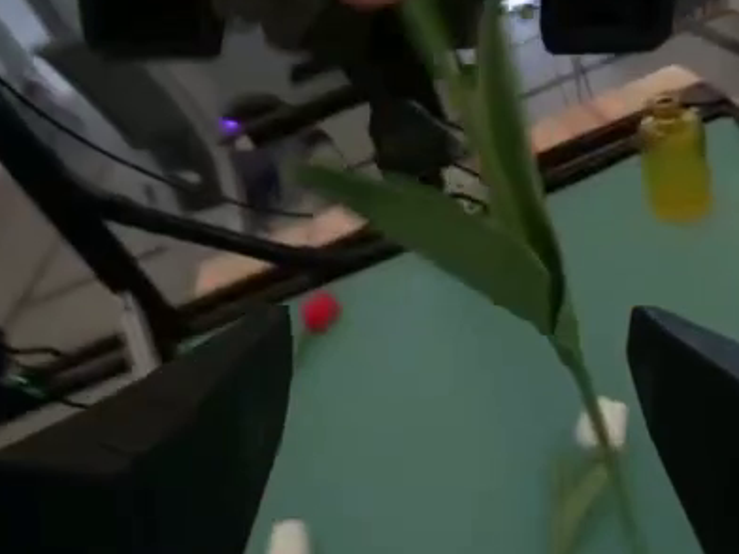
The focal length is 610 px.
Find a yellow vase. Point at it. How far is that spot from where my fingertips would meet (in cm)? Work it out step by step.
Where the fingertips would meet: pixel (469, 329), depth ~ 10.9 cm
Yellow vase: pixel (673, 161), depth ~ 58.6 cm
Ahead = object depth - fingertip depth = 58.6 - 10.9 = 47.7 cm
Right of the fingertips ~ 24.4 cm
Down from the fingertips ~ -8.0 cm
Straight-line distance = sqrt(ahead**2 + right**2 + down**2) = sqrt(47.7**2 + 24.4**2 + (-8.0)**2) = 54.2 cm
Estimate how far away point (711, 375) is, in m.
0.082
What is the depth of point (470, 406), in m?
0.534
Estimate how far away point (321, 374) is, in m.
0.631
